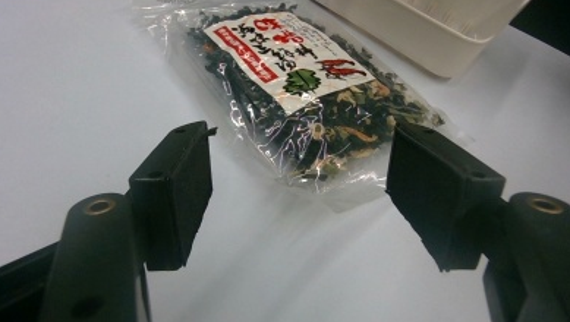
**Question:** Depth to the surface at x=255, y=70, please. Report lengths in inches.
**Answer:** About 9.6 inches.

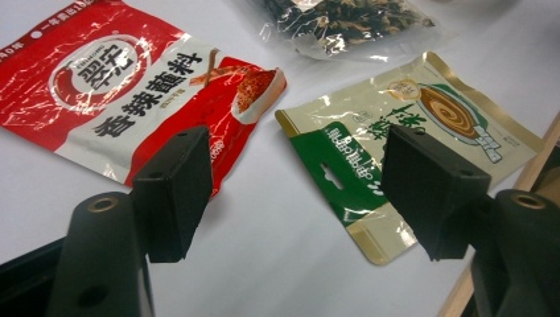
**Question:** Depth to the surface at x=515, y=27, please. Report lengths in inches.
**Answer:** About 13.3 inches.

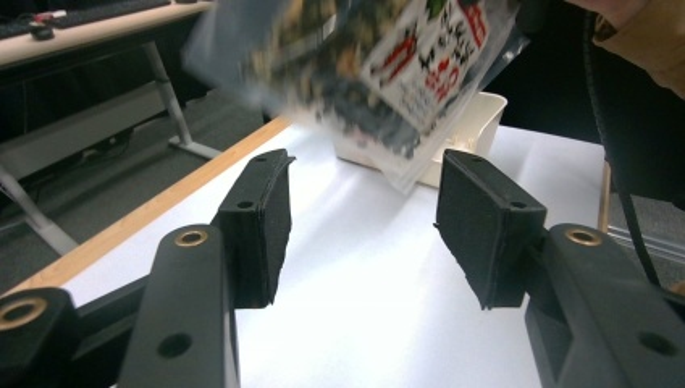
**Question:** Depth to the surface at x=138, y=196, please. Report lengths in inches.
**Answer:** About 64.7 inches.

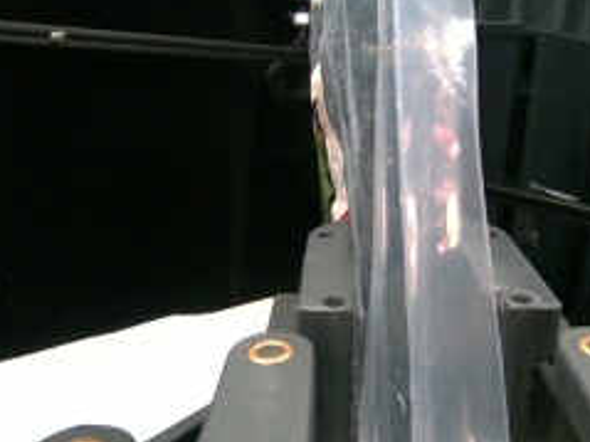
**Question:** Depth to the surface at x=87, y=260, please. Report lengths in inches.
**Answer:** About 53.0 inches.

